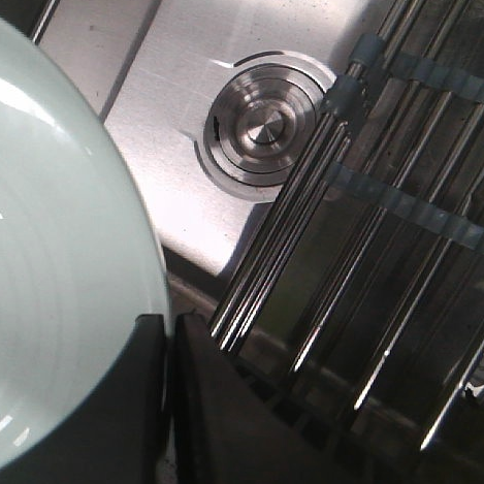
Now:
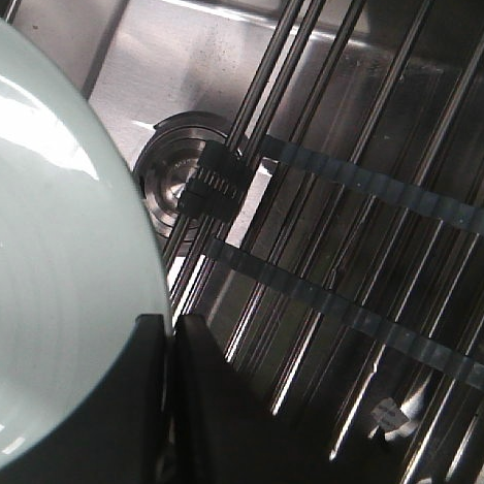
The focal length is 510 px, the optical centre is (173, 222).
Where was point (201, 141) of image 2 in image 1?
[284, 82]
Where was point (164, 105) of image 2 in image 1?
[246, 43]
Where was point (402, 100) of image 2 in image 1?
out of view
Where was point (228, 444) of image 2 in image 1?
on the gripper
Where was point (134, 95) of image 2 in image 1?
[212, 32]
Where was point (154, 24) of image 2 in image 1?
out of view
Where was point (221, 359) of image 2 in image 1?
on the gripper
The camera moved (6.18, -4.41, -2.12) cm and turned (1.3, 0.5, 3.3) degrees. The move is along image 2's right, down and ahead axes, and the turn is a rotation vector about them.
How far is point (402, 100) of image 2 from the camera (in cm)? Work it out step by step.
In image 1: out of view, so can't triangulate
Estimated depth ≈ 41.5 cm
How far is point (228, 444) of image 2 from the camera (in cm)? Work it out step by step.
In image 1: it moves with the camera, so can't triangulate
Estimated depth ≈ 6.8 cm
